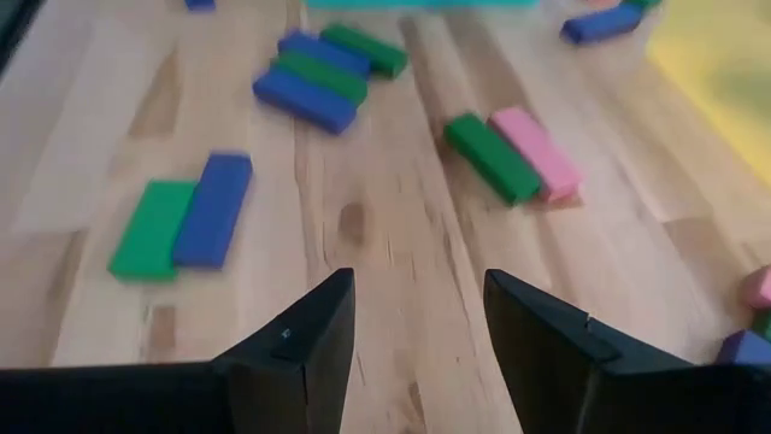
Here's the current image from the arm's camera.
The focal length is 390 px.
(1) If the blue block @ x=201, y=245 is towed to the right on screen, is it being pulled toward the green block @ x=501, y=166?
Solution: Yes
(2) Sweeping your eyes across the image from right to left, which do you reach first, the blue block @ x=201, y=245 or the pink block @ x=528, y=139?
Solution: The pink block
